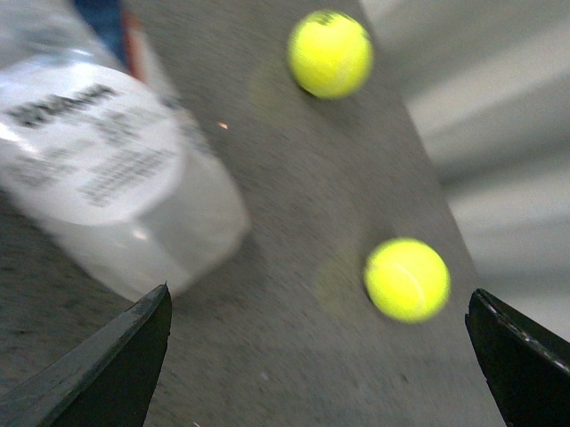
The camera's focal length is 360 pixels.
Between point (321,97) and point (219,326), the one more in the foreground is point (219,326).
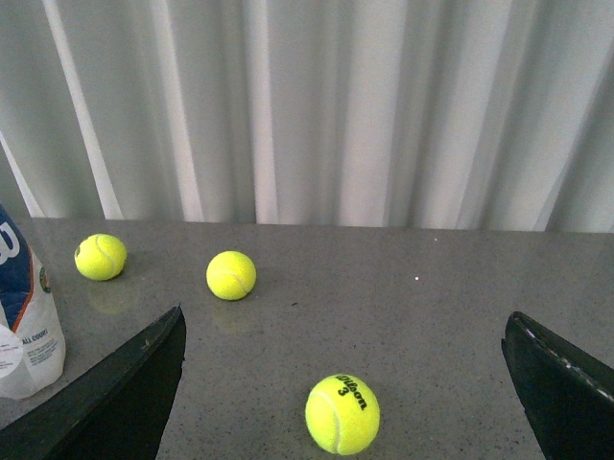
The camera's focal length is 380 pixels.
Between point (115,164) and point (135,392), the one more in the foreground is point (135,392).
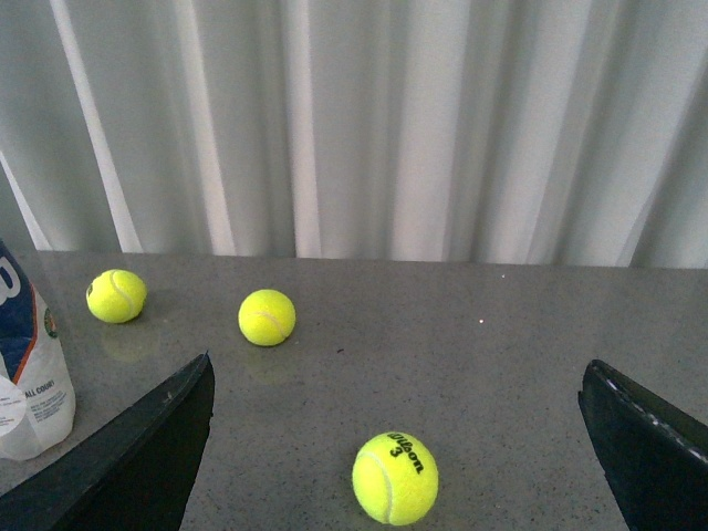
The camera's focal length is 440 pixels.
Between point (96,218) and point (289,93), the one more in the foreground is point (289,93).
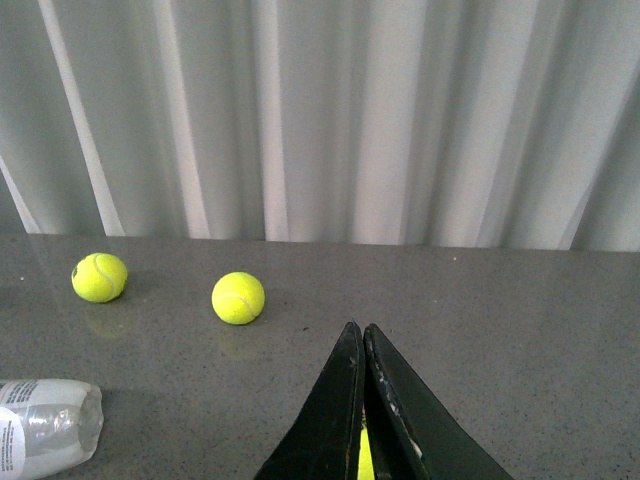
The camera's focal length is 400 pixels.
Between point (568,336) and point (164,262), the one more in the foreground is point (568,336).
